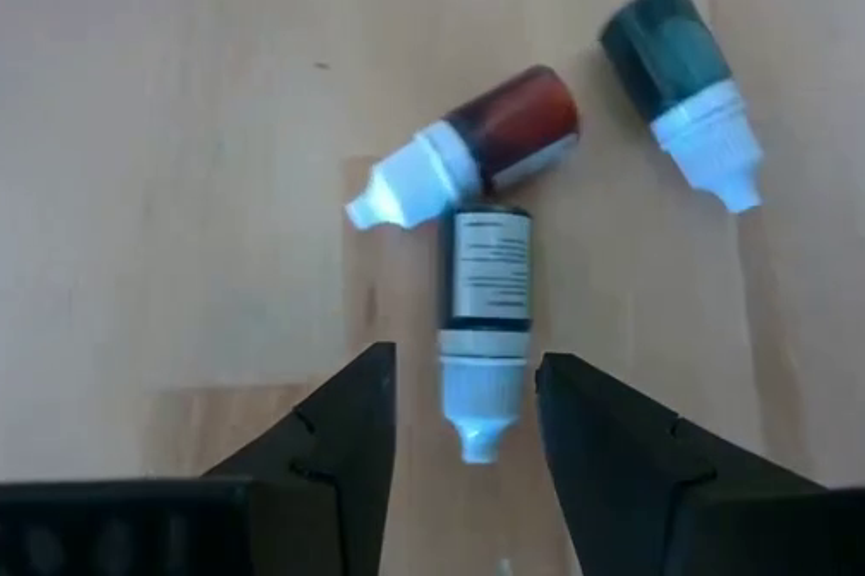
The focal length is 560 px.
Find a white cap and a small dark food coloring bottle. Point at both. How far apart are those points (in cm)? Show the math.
White cap: pixel (704, 136), depth ≈ 10.8 cm
Small dark food coloring bottle: pixel (483, 230), depth ≈ 10.2 cm
Offset across the image ≈ 4.8 cm
Depth offset = 10.8 − 10.2 = 0.6 cm
Distance = √(offset across the image² + depth offset²) = √(4.8² + 0.6²) = 4.8 cm
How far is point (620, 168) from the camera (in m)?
0.118
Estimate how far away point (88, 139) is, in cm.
11.1
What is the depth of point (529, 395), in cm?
11.2
